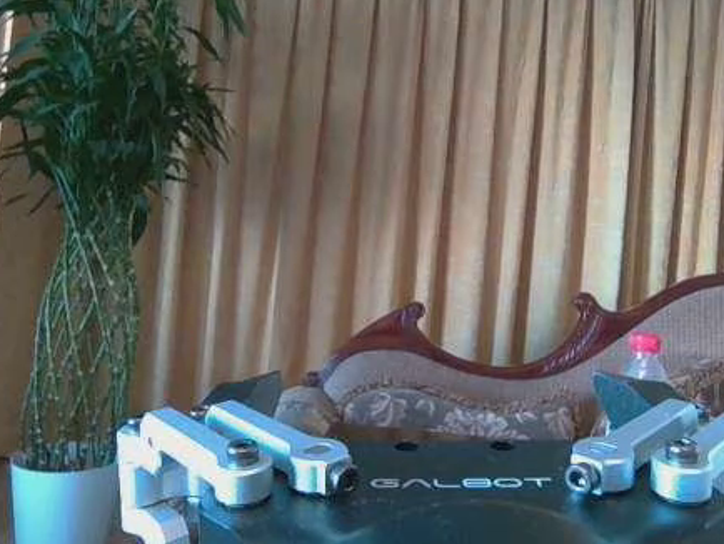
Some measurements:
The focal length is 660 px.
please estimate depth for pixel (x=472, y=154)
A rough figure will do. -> 267 centimeters from the camera.
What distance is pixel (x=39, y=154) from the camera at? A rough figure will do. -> Somewhere near 207 centimeters.
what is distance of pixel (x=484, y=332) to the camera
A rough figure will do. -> Depth: 270 centimeters.
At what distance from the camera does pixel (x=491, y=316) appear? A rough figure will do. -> Somewhere near 270 centimeters.
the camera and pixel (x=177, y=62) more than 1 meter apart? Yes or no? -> yes
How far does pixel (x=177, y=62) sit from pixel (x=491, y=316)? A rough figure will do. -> Best guess: 153 centimeters.
